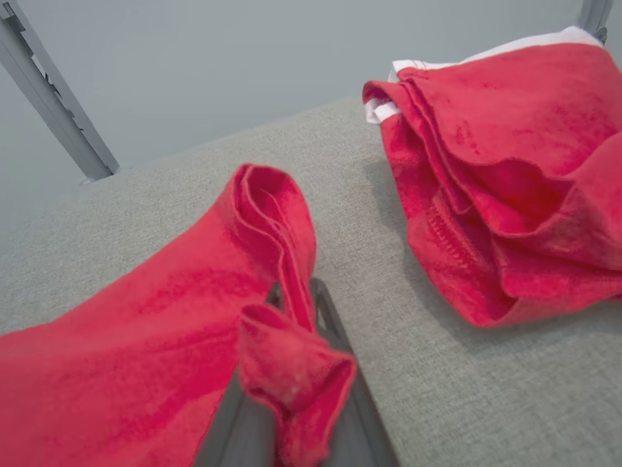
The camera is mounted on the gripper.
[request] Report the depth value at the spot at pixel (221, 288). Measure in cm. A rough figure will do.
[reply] 13 centimeters or so.
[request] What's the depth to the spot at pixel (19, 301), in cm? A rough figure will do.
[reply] About 16 centimeters from the camera.
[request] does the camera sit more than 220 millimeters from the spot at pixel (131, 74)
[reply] yes
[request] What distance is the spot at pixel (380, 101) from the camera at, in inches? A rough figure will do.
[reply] I'd estimate 7 inches.
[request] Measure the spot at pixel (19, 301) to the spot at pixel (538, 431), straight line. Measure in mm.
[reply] Estimated: 238 millimeters.
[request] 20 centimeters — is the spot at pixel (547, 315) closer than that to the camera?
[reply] yes
